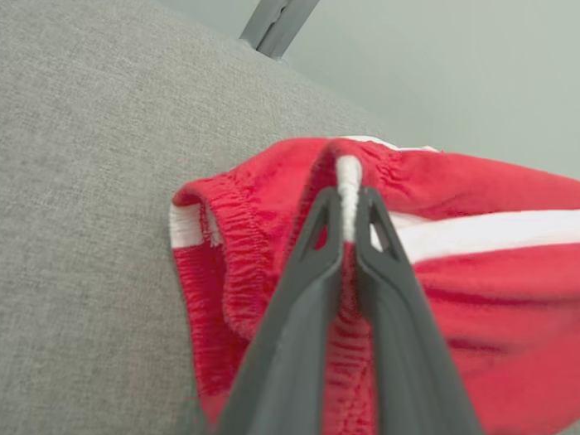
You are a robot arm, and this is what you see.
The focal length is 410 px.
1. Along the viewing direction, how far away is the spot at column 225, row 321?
16.4 cm
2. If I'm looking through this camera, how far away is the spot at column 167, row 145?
22.3 cm
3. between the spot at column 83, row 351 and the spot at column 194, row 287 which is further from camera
The spot at column 194, row 287
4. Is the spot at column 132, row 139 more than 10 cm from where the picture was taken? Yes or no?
Yes
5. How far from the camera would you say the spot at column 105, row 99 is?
21.9 cm
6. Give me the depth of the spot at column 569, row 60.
70.1 cm
